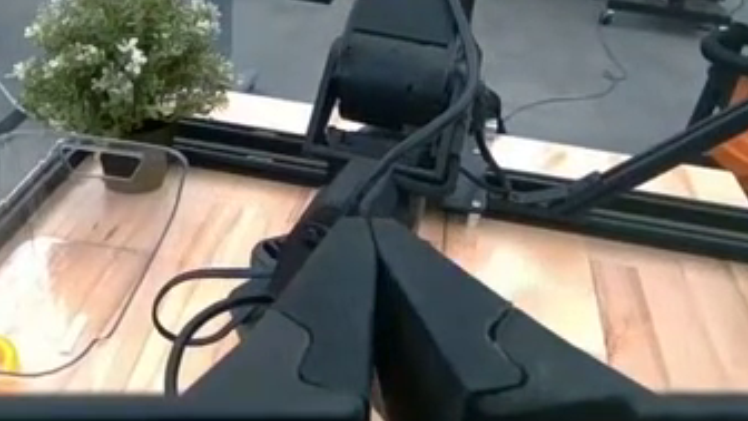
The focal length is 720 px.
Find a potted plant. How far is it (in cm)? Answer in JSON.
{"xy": [125, 72], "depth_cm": 62.0}
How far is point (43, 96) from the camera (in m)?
0.638
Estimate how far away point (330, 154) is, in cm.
39.1
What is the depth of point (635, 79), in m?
3.148
